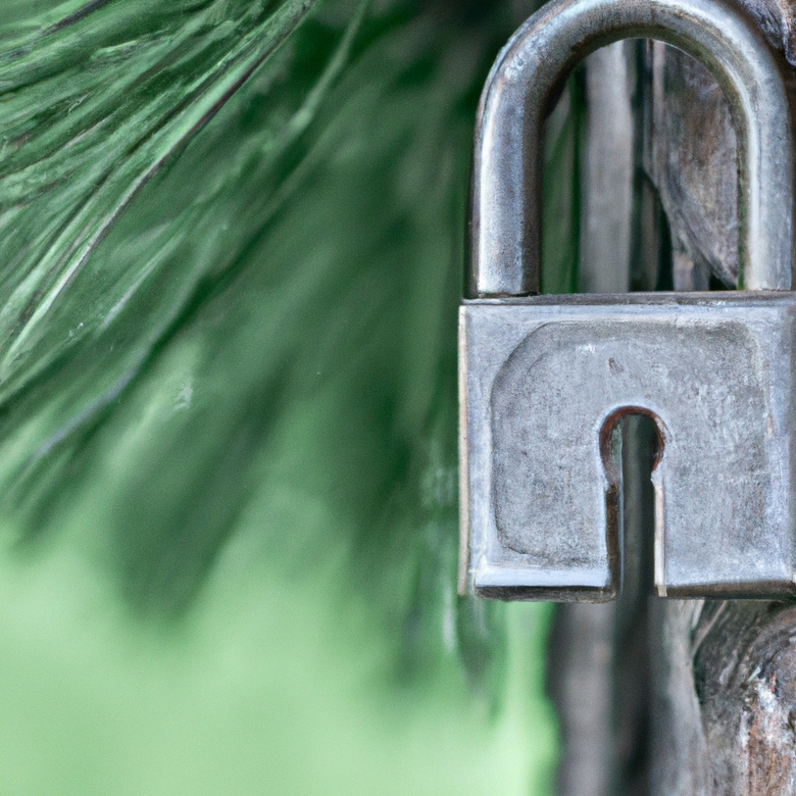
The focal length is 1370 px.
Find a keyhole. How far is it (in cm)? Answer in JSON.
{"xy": [633, 496], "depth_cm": 18.4}
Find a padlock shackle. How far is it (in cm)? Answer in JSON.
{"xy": [547, 77], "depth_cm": 15.5}
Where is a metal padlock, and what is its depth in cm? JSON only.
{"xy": [637, 339], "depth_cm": 15.2}
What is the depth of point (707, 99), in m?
0.17
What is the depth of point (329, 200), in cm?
17.9
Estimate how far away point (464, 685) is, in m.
0.18
